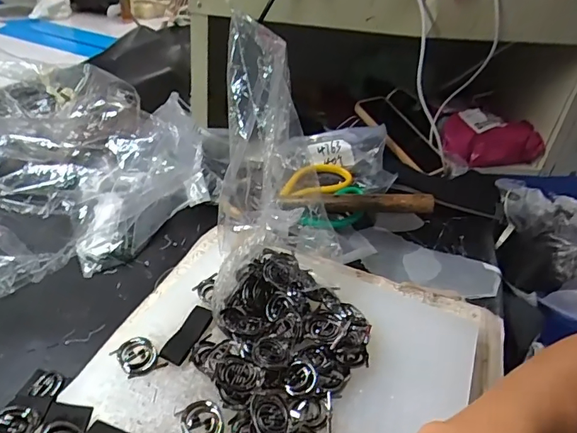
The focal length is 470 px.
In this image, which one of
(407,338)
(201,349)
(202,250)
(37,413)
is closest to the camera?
(37,413)

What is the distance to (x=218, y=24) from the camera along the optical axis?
561mm

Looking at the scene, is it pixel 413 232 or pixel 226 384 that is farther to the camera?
pixel 413 232

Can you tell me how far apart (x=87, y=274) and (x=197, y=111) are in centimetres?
28.2

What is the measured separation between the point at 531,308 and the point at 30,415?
519 millimetres

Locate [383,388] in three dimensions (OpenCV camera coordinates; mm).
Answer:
(71, 129, 352)

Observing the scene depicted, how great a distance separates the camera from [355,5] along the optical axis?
1.887 feet

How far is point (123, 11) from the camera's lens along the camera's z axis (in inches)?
40.67

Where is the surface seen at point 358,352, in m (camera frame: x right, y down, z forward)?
(0.053, 0.104, 0.358)

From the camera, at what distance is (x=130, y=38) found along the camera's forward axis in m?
0.910

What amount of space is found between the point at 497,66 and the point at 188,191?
1.865 ft

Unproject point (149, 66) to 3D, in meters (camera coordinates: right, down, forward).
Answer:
(-0.247, -0.267, 0.834)

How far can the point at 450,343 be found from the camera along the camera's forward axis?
1.336ft

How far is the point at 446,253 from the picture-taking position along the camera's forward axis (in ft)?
1.860

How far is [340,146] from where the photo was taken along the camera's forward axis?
62.6 centimetres

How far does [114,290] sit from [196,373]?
0.175 metres

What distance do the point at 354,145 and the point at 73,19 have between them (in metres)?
0.794

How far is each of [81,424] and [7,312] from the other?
0.632 ft

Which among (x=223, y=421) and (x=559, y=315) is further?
(x=559, y=315)

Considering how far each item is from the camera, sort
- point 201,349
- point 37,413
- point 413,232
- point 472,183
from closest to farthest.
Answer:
point 37,413 < point 201,349 < point 413,232 < point 472,183

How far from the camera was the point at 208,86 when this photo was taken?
0.622 m

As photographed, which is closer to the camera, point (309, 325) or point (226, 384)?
point (226, 384)

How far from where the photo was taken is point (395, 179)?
61.8 cm
